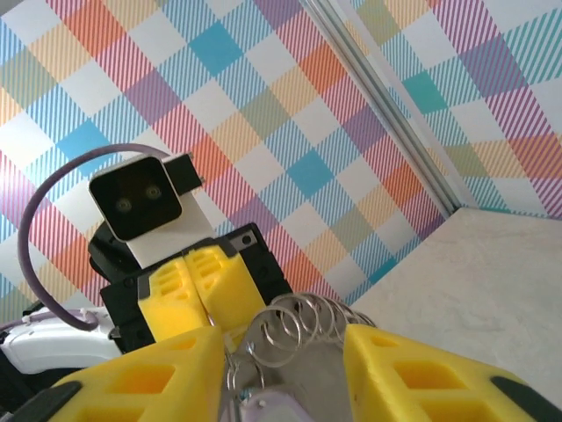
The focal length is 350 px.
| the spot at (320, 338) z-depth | 13.5 cm |
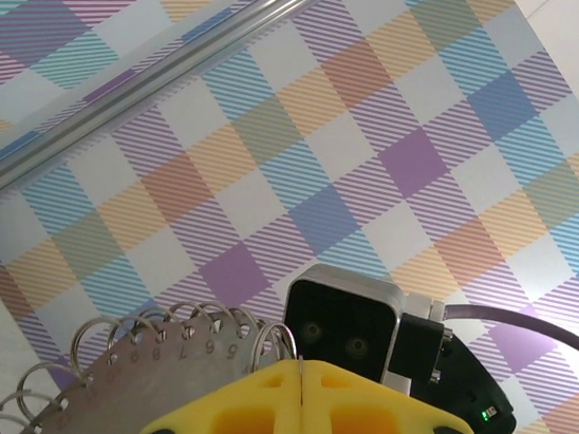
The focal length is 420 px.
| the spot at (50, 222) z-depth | 68.9 cm |
